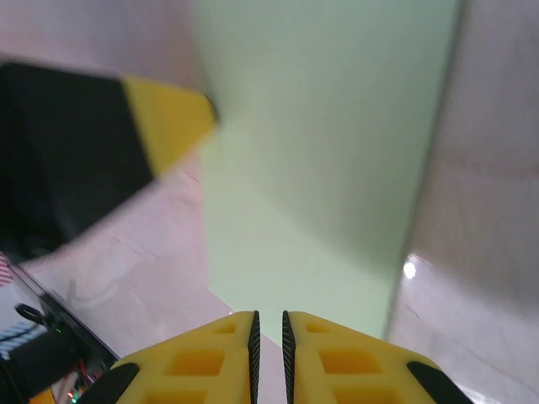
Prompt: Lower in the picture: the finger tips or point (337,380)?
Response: Point (337,380)

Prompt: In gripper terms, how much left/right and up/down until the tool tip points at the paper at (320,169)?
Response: Right 17 mm, up 32 mm

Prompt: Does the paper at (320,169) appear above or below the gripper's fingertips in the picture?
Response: Above

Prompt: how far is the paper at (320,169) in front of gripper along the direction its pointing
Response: Roughly 41 mm

